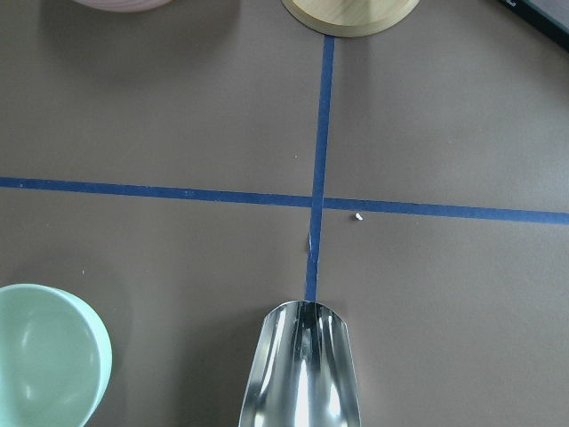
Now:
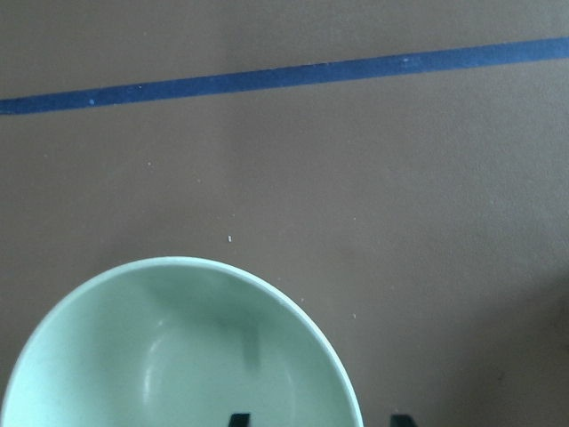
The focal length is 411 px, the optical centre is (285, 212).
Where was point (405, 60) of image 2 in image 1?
[186, 192]
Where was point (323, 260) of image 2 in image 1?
[128, 289]
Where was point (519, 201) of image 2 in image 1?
[227, 273]
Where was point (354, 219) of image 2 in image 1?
[147, 270]
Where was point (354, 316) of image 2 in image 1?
[139, 320]
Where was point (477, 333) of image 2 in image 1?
[196, 336]
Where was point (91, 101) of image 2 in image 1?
[20, 185]
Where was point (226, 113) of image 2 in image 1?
[91, 204]
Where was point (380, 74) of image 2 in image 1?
[172, 196]
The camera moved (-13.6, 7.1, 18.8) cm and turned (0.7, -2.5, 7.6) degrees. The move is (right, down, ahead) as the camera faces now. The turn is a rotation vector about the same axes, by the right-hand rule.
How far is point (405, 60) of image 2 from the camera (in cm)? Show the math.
In image 1: (186, 192)
Lens distortion: small
Without the rotation = (186, 192) rotated by (-0.7, 2.5, -7.6) degrees = (203, 209)
Shift in x = 203 − 405 = -202 px
Pixels from centre = 203 − 285 = -82 px
Depth = (focal length × move right − pixels from centre × move ahead) / shift = (411 × (-13.6) − (-82) × 18.8) / (-202) = (-5589.6 − (-1541.6)) / (-202) = -4048 / (-202) = 20.0 cm
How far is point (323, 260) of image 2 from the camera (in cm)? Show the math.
In image 1: (128, 289)
Lens distortion: small
Without the rotation = (128, 289) rotated by (-0.7, 2.5, -7.6) degrees = (159, 312)
Shift in x = 159 − 323 = -164 px
Pixels from centre = 159 − 285 = -126 px
Depth = (focal length × move right − pixels from centre × move ahead) / shift = (411 × (-13.6) − (-126) × 18.8) / (-164) = (-5589.6 − (-2368.8)) / (-164) = -3220.8 / (-164) = 19.6 cm
